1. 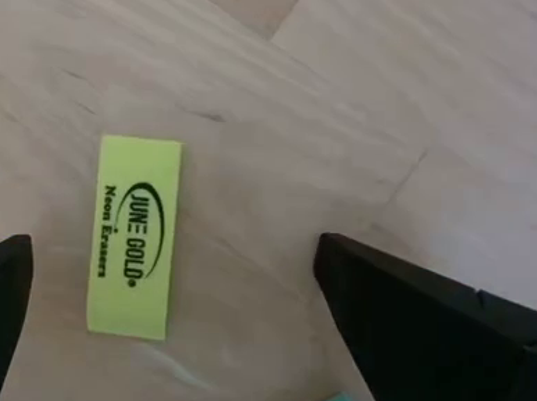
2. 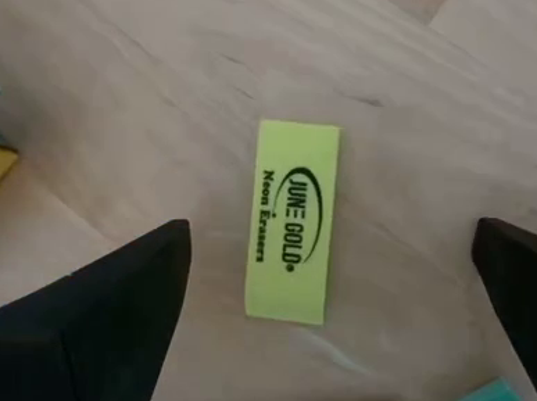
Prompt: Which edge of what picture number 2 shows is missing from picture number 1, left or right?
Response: left

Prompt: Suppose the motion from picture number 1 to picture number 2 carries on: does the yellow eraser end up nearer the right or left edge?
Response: right

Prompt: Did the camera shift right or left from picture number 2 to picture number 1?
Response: right

